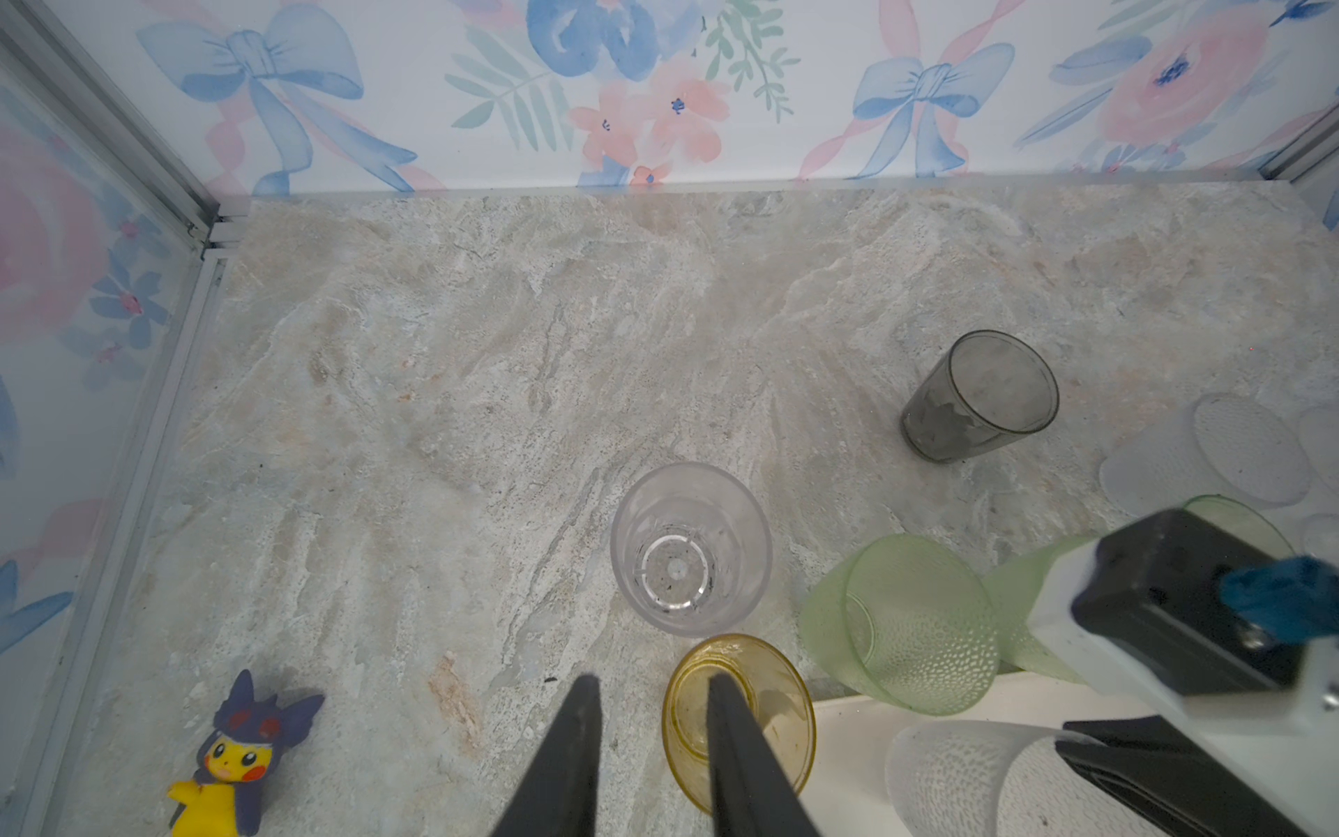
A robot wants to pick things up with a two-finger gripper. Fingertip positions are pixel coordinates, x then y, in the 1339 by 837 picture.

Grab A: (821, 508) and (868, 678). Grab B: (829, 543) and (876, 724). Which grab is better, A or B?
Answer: B

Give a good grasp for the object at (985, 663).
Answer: [[862, 536], [912, 726]]

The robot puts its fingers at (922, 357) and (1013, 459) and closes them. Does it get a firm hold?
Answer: Yes

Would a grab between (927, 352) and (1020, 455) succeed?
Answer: Yes

